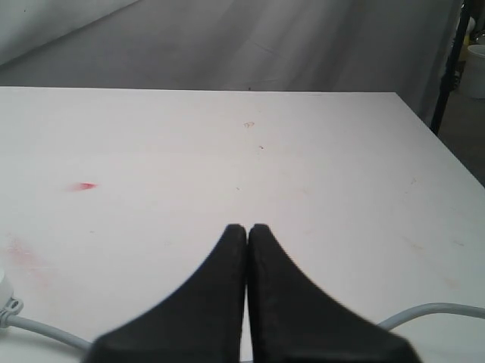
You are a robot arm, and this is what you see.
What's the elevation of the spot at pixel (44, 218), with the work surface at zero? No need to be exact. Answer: 0 inches
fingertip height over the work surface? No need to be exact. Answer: 7 inches
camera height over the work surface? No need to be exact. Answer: 10 inches
